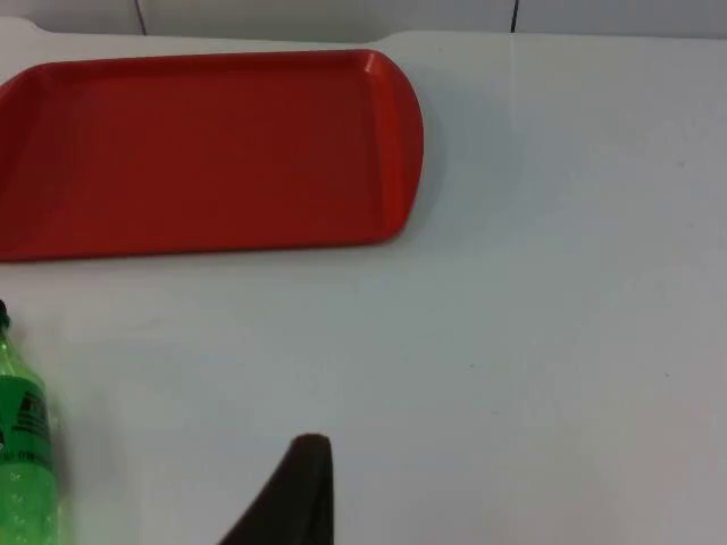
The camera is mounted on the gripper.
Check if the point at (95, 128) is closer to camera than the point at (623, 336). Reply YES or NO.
NO
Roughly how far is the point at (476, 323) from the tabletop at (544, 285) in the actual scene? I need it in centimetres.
roughly 6.2 centimetres
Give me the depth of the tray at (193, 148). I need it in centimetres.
roughly 60.9 centimetres
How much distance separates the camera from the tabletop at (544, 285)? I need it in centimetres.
roughly 50.4 centimetres
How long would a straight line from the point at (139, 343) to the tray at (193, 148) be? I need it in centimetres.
roughly 20.7 centimetres
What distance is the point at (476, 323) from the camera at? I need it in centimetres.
roughly 48.4 centimetres
